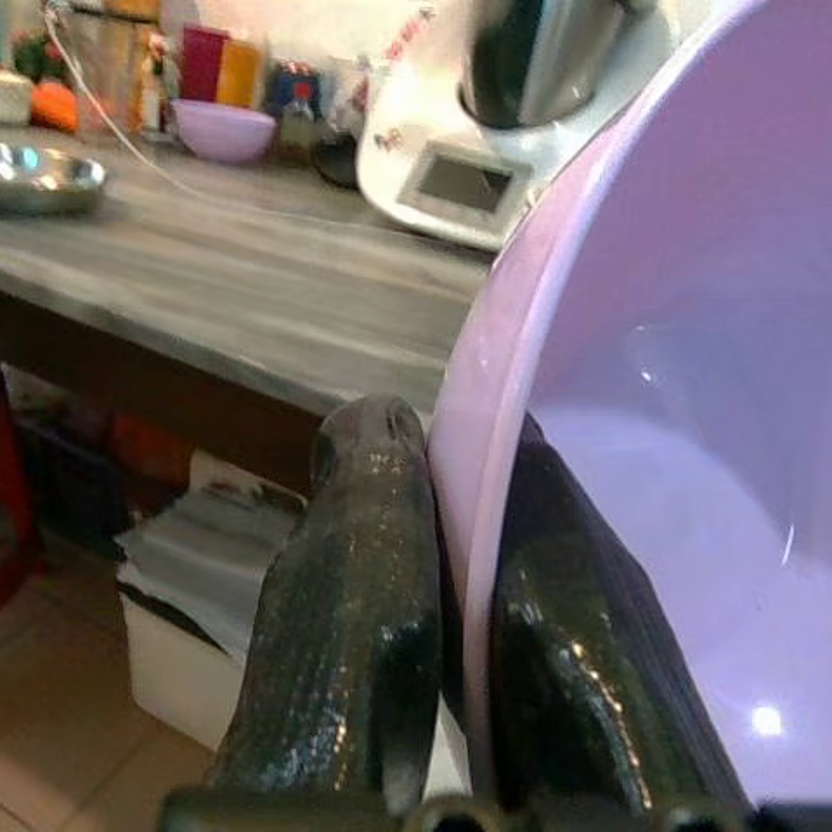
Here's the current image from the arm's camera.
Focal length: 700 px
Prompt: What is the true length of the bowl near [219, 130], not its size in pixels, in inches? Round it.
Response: It's 5 inches long.

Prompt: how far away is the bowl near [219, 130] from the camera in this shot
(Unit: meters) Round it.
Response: Maybe 0.91 meters.

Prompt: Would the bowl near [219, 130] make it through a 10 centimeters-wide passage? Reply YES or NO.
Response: YES

